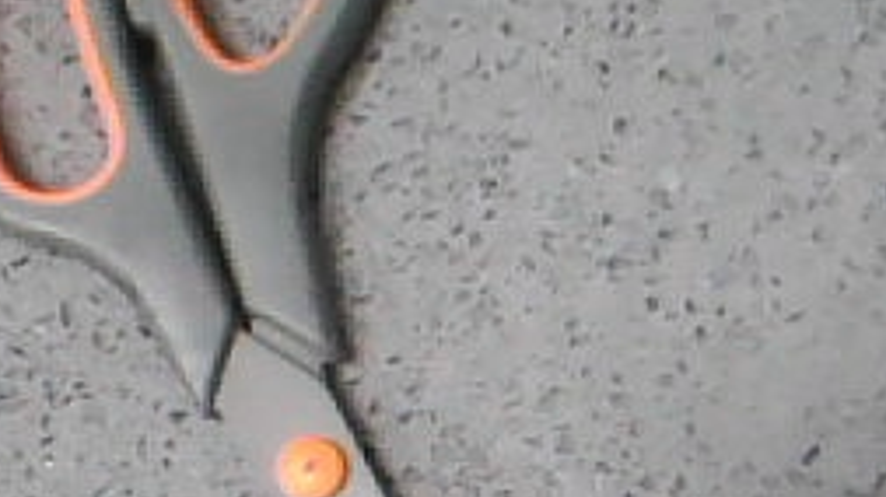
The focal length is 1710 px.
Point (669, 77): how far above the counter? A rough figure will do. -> 0cm
